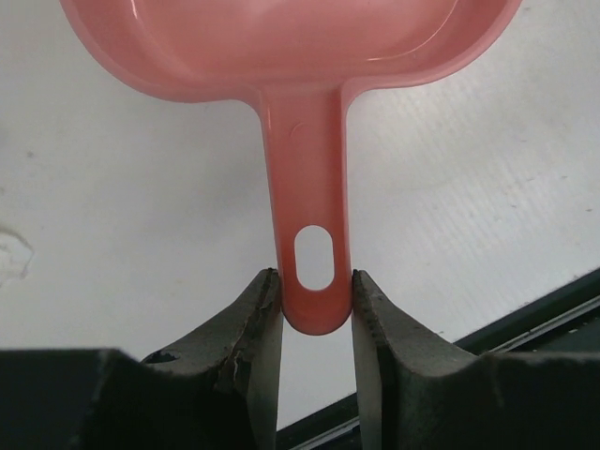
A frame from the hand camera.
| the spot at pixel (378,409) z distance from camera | 3 inches |
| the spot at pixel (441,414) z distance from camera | 2 inches |
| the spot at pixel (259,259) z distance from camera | 11 inches |
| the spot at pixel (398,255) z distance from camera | 11 inches |
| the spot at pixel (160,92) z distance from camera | 5 inches |
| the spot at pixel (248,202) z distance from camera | 11 inches |
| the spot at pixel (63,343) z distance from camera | 13 inches |
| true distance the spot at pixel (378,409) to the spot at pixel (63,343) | 13 inches |
